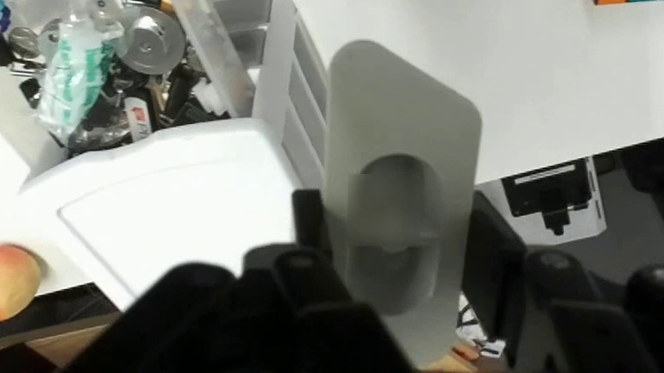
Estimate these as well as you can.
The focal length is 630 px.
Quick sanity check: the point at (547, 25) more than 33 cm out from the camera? Yes
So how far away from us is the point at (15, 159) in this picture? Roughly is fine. Approx. 60 cm
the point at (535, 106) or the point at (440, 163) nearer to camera The point at (440, 163)
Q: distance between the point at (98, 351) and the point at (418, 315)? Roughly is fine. Approx. 9 cm
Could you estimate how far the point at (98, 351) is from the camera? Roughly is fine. Approx. 9 cm
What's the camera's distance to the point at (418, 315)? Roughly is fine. Approx. 16 cm
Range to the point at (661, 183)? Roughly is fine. Approx. 130 cm
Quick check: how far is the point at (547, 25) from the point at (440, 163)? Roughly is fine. Approx. 39 cm
